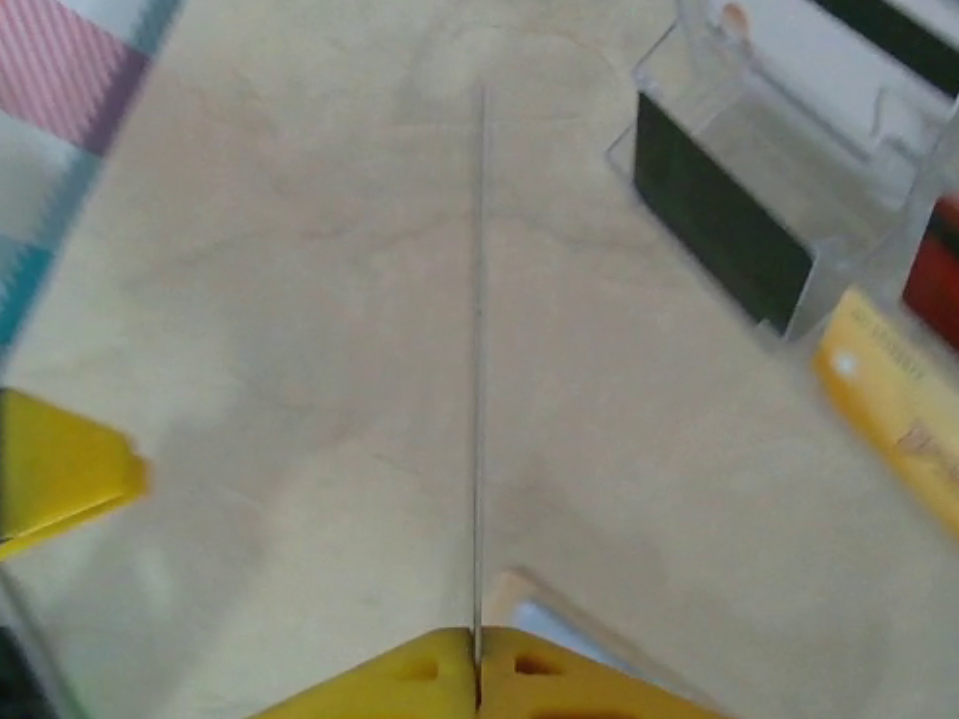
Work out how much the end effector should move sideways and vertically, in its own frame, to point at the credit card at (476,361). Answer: right by 2 mm; down by 62 mm
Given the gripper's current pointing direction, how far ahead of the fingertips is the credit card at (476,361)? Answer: 228 mm
